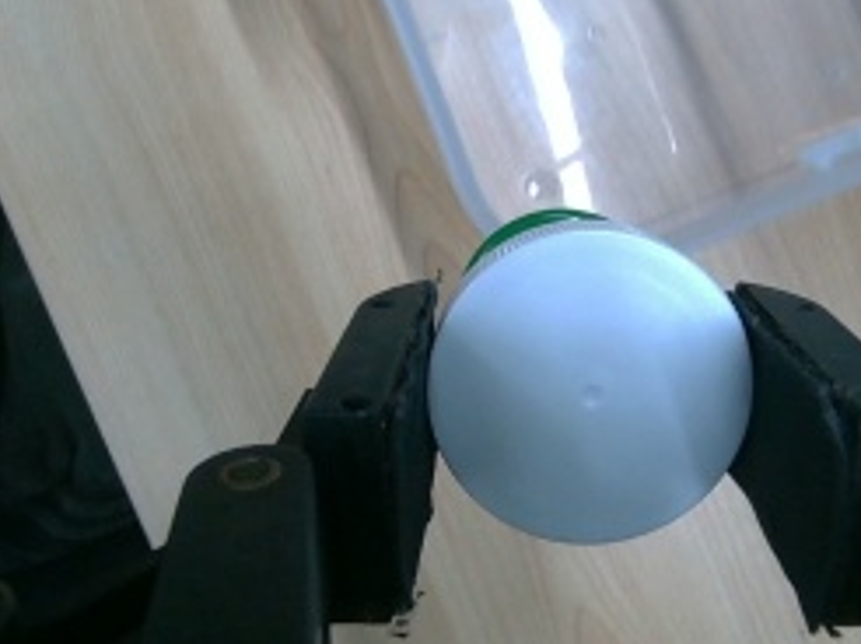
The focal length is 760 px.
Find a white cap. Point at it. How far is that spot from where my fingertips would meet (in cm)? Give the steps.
Where the fingertips would meet: pixel (576, 352), depth: about 11.2 cm
White cap: pixel (593, 351), depth: about 8.9 cm
Ahead = object depth - fingertip depth = 8.9 - 11.2 = -2.3 cm
Right of the fingertips: about 0.0 cm
Down from the fingertips: about -0.2 cm
Distance = sqrt(ahead^2 + right^2 + down^2) = sqrt((-2.3)^2 + 0.0^2 + (-0.2)^2) = 2.3 cm
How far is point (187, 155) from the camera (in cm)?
26.7
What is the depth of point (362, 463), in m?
0.073
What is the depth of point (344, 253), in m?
0.272
